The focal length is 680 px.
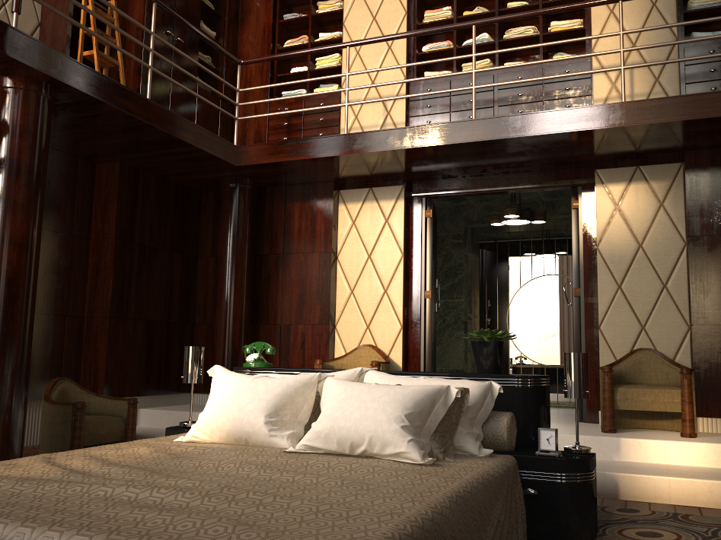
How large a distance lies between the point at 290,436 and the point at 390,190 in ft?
11.3

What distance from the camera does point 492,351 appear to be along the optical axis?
2967 millimetres

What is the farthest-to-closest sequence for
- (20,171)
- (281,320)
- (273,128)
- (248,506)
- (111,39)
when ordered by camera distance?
(273,128)
(281,320)
(111,39)
(20,171)
(248,506)

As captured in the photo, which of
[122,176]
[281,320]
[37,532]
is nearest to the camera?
[37,532]

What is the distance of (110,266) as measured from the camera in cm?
519

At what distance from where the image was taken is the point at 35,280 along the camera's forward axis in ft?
12.1

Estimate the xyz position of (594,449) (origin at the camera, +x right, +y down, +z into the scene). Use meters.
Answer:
(1.42, 1.09, 4.08)

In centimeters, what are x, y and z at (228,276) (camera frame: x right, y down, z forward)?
(-109, 5, 558)

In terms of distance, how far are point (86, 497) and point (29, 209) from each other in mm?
2494

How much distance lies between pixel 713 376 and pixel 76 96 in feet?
14.4

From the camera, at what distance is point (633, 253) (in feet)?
15.8

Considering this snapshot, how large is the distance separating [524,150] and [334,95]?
6.56 ft

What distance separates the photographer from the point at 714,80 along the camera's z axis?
4819 millimetres

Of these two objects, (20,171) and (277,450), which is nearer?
(277,450)

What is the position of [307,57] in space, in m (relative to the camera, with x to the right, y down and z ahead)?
(-0.52, -2.06, 6.55)

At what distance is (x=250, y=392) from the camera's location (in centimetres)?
254

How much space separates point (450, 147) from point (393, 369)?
1822mm

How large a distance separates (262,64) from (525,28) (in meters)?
2.43

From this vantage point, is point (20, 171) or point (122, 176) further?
point (122, 176)

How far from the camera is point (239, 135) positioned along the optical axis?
634cm

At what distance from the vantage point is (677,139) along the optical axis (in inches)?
176

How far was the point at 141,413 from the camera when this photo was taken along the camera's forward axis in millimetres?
5402

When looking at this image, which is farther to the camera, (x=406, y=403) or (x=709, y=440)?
(x=709, y=440)
